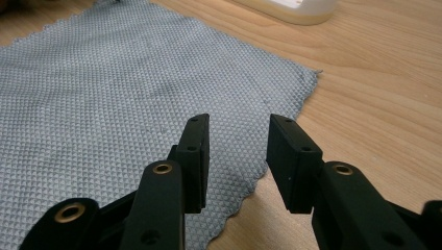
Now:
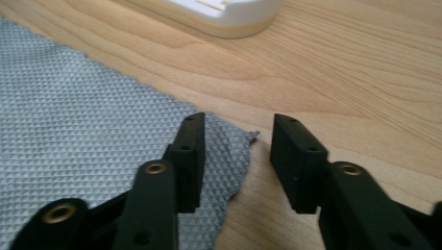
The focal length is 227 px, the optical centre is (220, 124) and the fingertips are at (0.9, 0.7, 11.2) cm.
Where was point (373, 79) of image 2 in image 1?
[402, 55]
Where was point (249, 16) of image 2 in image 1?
[316, 9]
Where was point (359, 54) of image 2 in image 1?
[391, 41]
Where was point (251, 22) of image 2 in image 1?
[317, 14]
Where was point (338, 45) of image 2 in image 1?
[376, 35]
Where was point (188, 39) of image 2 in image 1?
[271, 22]
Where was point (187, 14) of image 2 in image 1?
[272, 6]
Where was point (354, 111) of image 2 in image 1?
[387, 71]
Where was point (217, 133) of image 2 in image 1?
[295, 69]
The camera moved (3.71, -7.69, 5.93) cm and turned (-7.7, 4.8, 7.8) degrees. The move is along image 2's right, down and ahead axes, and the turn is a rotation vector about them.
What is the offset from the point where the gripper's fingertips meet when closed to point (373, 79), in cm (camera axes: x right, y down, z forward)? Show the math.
Match in image 1: (402, 55)
Lens distortion: small
With the camera's turn undone = (402, 55) rotated by (7.7, -4.8, -7.8) degrees = (369, 2)
Disparity in y = 2 − 79 = -77 px
Pixels from centre = 2 − 124 = -122 px
Depth = (focal length × move down − pixels from centre × move ahead) / disparity = (227 × (-7.69) − (-122) × 5.93) / (-77) = (-1745.63 − (-723.46)) / (-77) = -1022.17 / (-77) = 13.3 cm
Right of the camera = (x − centre x) × depth / focal length = (373 − 220) × 13.3 / 227 = 9.0 cm
Down from the camera = (y − centre y) × depth / focal length = (79 − 124) × 13.3 / 227 = -2.6 cm
Offset = (right, down, depth) − fingertips = (9.0, -2.6, 13.3) − (0.9, 0.7, 11.2) = (8.1, -3.3, 2.1) cm
Would closing now pinch that exact spot? no
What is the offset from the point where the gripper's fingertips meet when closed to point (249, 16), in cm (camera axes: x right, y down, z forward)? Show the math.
Match in image 1: (316, 9)
Lens distortion: small
With the camera's turn undone = (316, 9) rotated by (7.7, -4.8, -7.8) degrees = (282, -40)
Disparity in y = -40 − 16 = -56 px
Pixels from centre = -40 − 124 = -164 px
Depth = (focal length × move down − pixels from centre × move ahead) / disparity = (227 × (-7.69) − (-164) × 5.93) / (-56) = (-1745.63 − (-972.52)) / (-56) = -773.11 / (-56) = 13.8 cm
Right of the camera = (x − centre x) × depth / focal length = (249 − 220) × 13.8 / 227 = 1.8 cm
Down from the camera = (y − centre y) × depth / focal length = (16 − 124) × 13.8 / 227 = -6.6 cm
Offset = (right, down, depth) − fingertips = (1.8, -6.6, 13.8) − (0.9, 0.7, 11.2) = (0.9, -7.3, 2.6) cm
Would closing now pinch that exact spot? no
